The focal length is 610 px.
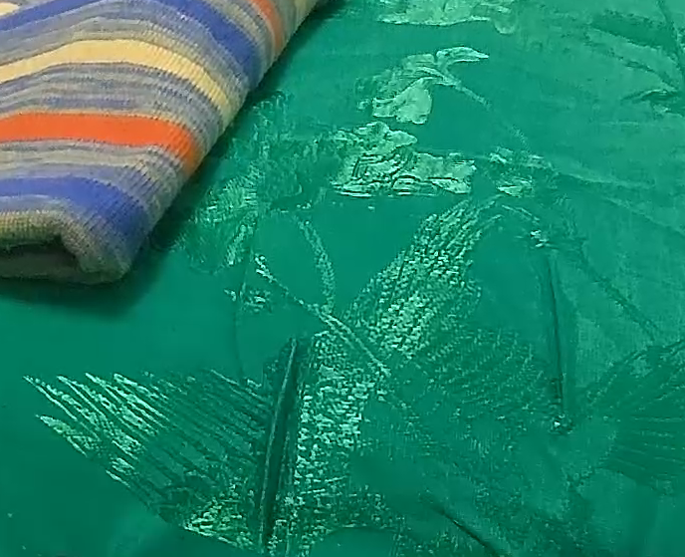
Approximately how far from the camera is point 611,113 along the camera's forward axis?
172 millimetres

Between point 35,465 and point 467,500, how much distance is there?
0.073 metres

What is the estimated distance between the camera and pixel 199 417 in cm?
10.1

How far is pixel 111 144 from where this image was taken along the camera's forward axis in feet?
0.446

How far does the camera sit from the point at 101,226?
119 mm

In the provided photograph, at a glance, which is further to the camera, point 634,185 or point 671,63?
point 671,63

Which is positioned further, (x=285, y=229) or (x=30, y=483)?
(x=285, y=229)

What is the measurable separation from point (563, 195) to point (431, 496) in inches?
3.34

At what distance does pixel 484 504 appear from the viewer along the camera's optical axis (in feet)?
0.289

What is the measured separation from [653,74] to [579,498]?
0.171 meters

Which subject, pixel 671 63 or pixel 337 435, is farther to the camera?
pixel 671 63

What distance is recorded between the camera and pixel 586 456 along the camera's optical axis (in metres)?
0.093

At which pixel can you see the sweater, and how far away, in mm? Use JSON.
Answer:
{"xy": [74, 104], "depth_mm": 145}

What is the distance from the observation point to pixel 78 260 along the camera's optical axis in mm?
120

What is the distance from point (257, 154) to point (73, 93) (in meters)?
0.053

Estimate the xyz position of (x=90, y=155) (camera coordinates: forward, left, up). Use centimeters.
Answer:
(13.3, 5.8, 3.0)

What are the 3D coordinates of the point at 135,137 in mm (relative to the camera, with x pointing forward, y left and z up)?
(139, 49, 35)

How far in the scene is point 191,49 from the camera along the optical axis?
160 mm
